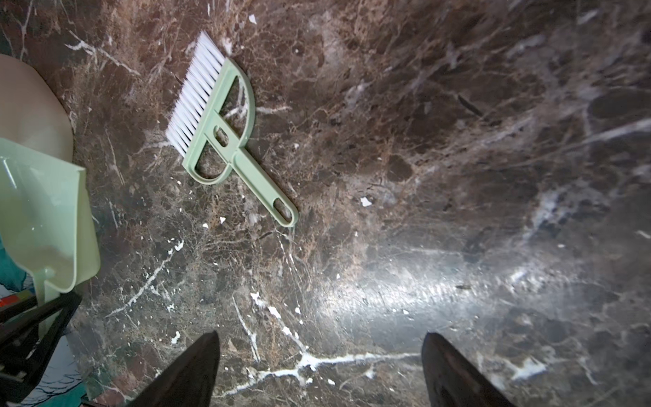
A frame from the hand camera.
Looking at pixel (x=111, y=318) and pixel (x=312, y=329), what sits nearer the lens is pixel (x=312, y=329).
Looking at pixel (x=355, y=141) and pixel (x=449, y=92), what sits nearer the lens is pixel (x=449, y=92).
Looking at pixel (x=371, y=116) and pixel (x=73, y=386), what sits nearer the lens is pixel (x=371, y=116).
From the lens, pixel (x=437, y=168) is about 14.8 centimetres away.
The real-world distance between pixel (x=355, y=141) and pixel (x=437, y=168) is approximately 5.5 centimetres.
